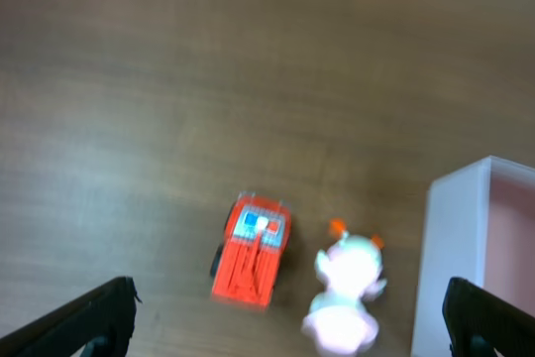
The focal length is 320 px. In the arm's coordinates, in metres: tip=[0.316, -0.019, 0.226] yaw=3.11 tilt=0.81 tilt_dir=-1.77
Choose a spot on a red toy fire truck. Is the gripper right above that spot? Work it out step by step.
Red toy fire truck: at (244, 271)
Going straight down, the gripper lands at: (253, 292)
Gap right in the picture ≈ -0.009 m
Gap up in the picture ≈ 0.016 m
Picture right, in the arm's axes = (cos(yaw), sin(yaw)) = (cos(3.11), sin(3.11)) = (-1.000, 0.032)
Picture up, in the arm's axes = (-sin(yaw), cos(yaw)) = (-0.032, -1.000)
Move = gap right × picture right + gap up × picture up = -0.009 × (-1.000, 0.032) + 0.016 × (-0.032, -1.000) = (0.008, -0.016) m
Goal = tip + move = (0.316, -0.019) + (0.008, -0.016) = (0.324, -0.035) m
Length of the move = √(0.008² + (-0.016)²) = 0.018 m
Lined up (within 0.02 m)? 0.018 < 0.02, so yes
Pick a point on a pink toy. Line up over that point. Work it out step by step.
Pink toy: at (343, 328)
Going straight down, the gripper lands at: (253, 292)
Gap right in the picture ≈ 0.078 m
Gap up in the picture ≈ -0.029 m
Picture right, in the arm's axes = (cos(yaw), sin(yaw)) = (cos(3.11), sin(3.11)) = (-1.000, 0.032)
Picture up, in the arm's axes = (-sin(yaw), cos(yaw)) = (-0.032, -1.000)
Move = gap right × picture right + gap up × picture up = 0.078 × (-1.000, 0.032) + (-0.029) × (-0.032, -1.000) = (-0.077, 0.031) m
Goal = tip + move = (0.316, -0.019) + (-0.077, 0.031) = (0.239, 0.012) m
Length of the move = √((-0.077)² + 0.031²) = 0.083 m
Already lined up (within 0.02 m)? 0.083 ≥ 0.02, so no
